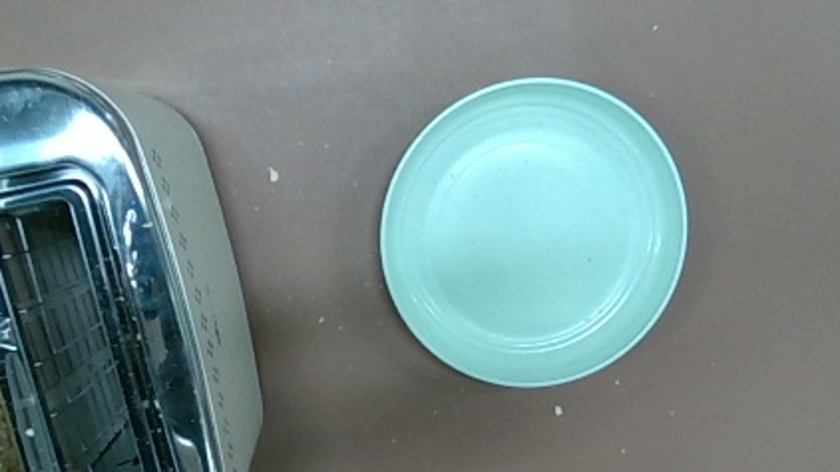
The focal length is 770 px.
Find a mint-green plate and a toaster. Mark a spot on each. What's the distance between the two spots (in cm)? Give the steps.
Mint-green plate: pixel (536, 214), depth ≈ 51.0 cm
Toaster: pixel (58, 190), depth ≈ 31.7 cm
Gap in the image plane ≈ 23.6 cm
Depth gap = 51.0 − 31.7 = 19.3 cm
Straight-line distance = √(gap in the image plane² + depth gap²) = √(23.6² + 19.3²) = 30.5 cm
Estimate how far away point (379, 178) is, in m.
0.51
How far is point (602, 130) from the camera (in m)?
0.49
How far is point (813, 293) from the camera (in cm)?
53.9
